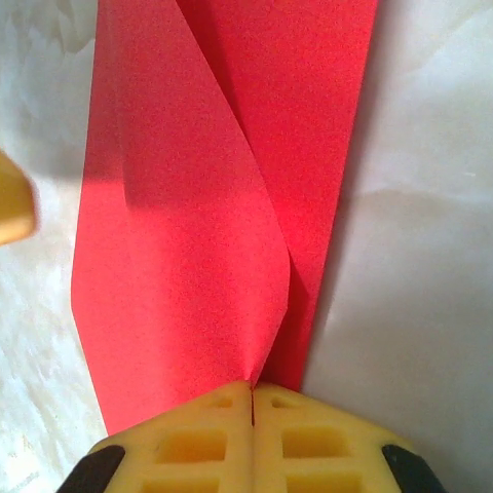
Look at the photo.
is it lined up with the paper at (187, 236) within 1.8 cm or not
1) No
2) Yes
Answer: 1
how far away is the paper at (187, 236) from the camera in this shot
1) 9.8 cm
2) 21.2 cm
Answer: 1
